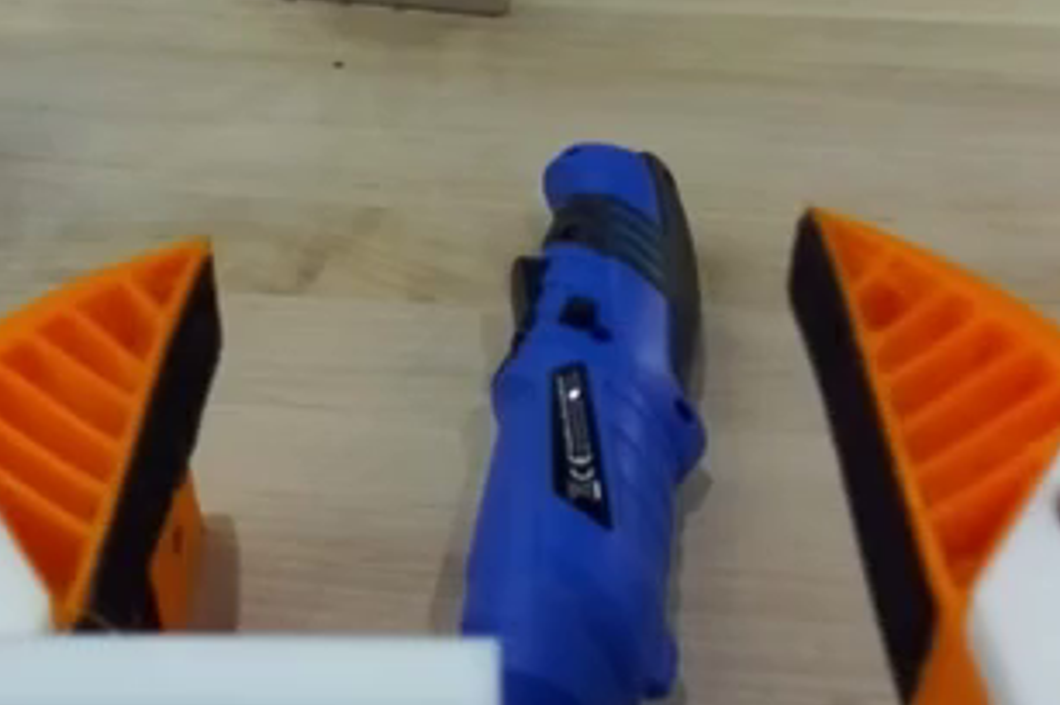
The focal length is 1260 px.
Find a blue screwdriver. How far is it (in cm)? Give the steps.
Pixel: (595, 423)
Edges: (490, 470), (675, 493)
Size in the image = √((675 - 490)² + (493 - 470)²) = 186 px
Physical size ≈ 4.6 cm
Depth = focal length × physical size / size in the image = 1260 × 4.6 / 186 = 31.2 cm
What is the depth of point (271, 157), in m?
0.47
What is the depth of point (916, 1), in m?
0.55
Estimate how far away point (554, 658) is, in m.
0.27
